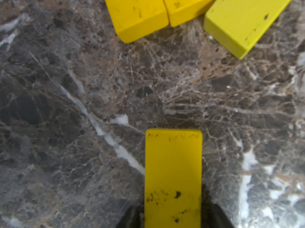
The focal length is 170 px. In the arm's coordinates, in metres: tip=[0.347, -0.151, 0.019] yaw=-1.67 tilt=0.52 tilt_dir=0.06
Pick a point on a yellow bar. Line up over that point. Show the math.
Yellow bar: at (173, 166)
Going straight down, the gripper lands at: (171, 211)
Gap right in the picture ≈ 0.002 m
Gap up in the picture ≈ 0.026 m
Picture right, in the arm's axes = (cos(yaw), sin(yaw)) = (cos(-1.67), sin(-1.67)) = (-0.099, -0.995)
Picture up, in the arm's axes = (-sin(yaw), cos(yaw)) = (0.995, -0.099)
Move = gap right × picture right + gap up × picture up = 0.002 × (-0.099, -0.995) + 0.026 × (0.995, -0.099) = (0.026, -0.005) m
Target = tip + move = (0.347, -0.151) + (0.026, -0.005) = (0.373, -0.156) m
Distance to move = √(0.026² + (-0.005)²) = 0.026 m
Lined up before moving (within 0.02 m)? 0.026 ≥ 0.02, so no
